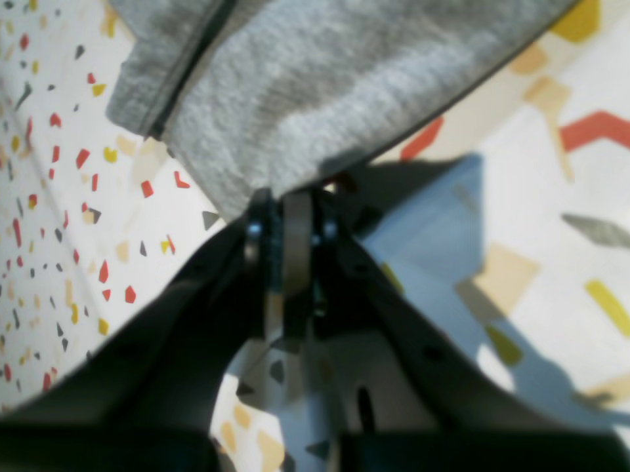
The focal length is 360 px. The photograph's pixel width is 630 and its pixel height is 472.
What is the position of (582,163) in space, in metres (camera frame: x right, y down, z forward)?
(0.070, -0.019, 0.099)

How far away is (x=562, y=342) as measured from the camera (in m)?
0.10

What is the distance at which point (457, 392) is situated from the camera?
0.06 m

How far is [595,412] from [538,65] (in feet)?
0.31

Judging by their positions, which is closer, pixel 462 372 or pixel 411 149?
pixel 462 372

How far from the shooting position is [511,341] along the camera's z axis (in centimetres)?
10.9

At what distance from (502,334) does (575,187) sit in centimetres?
4.6

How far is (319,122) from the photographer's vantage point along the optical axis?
12.7cm

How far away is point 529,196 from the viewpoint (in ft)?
0.35

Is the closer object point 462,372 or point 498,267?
point 462,372

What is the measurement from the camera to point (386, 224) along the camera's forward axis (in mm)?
125

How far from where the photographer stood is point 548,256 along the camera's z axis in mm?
104

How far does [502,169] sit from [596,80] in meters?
0.03

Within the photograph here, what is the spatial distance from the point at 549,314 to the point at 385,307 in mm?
58

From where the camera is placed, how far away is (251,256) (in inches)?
3.49

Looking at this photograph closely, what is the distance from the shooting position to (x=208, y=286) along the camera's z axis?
81 millimetres

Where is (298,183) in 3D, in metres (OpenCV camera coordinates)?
(-0.006, -0.019, 0.126)

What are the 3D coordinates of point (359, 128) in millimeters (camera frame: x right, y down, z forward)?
(14, -36, 121)

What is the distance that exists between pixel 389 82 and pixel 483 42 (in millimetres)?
27
